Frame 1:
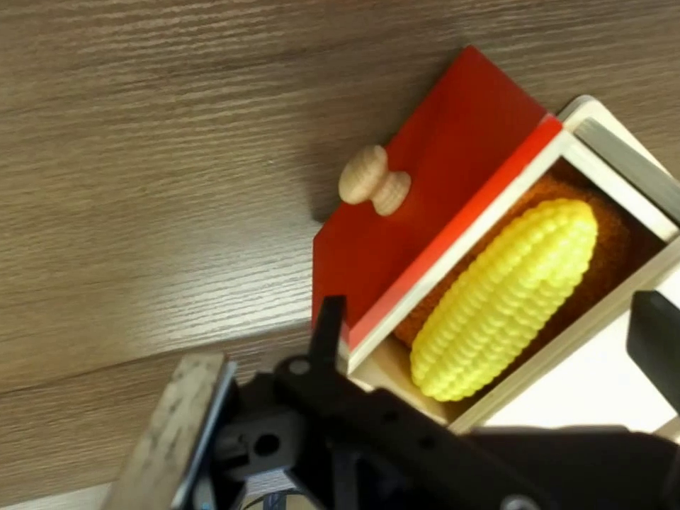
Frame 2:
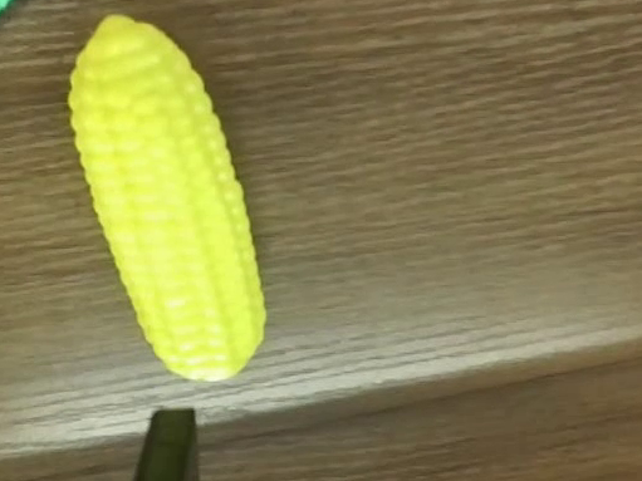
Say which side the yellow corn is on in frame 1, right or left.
Right.
